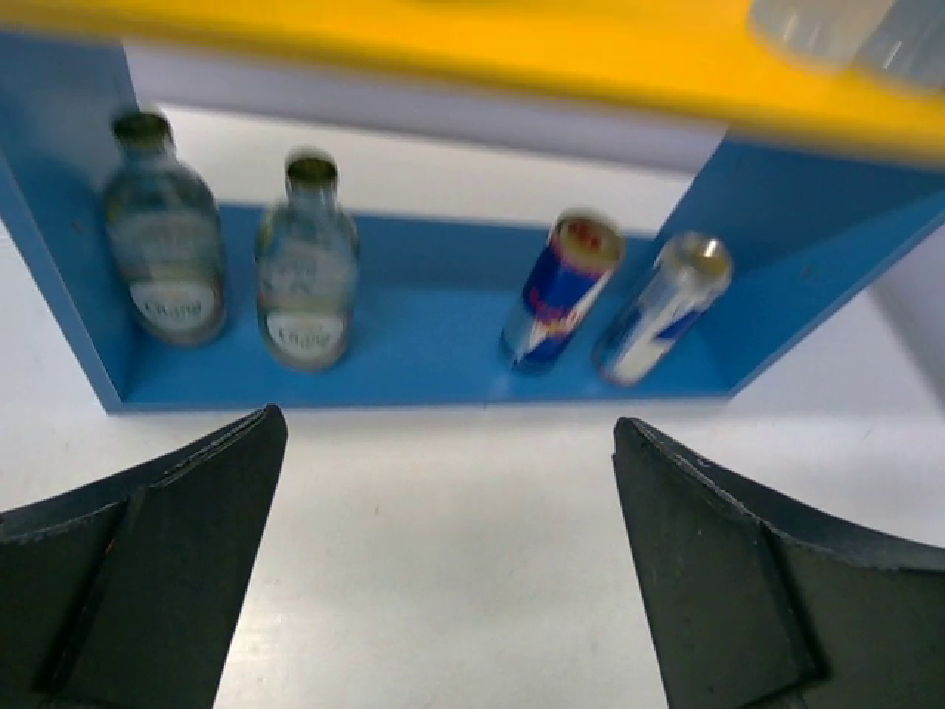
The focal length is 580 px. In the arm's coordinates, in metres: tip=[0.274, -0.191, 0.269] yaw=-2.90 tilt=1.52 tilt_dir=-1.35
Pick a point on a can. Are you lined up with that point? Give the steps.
Can: pixel (690, 276)
Spot straight below the gripper: (343, 629)
Error right in the image ≈ 0.190 m
Error up in the image ≈ 0.208 m
Image right, in the arm's axes = (cos(yaw), sin(yaw)) = (cos(-2.90), sin(-2.90)) = (-0.971, -0.239)
Image up, in the arm's axes = (-sin(yaw), cos(yaw)) = (0.239, -0.971)
Move = error right × image right + error up × image up = 0.190 × (-0.971, -0.239) + 0.208 × (0.239, -0.971) = (-0.135, -0.247) m
Goal = tip + move = (0.274, -0.191) + (-0.135, -0.247) = (0.139, -0.438) m
Distance to move = √((-0.135)² + (-0.247)²) = 0.281 m
Lined up (within 0.02 m)? 0.281 ≥ 0.02, so no
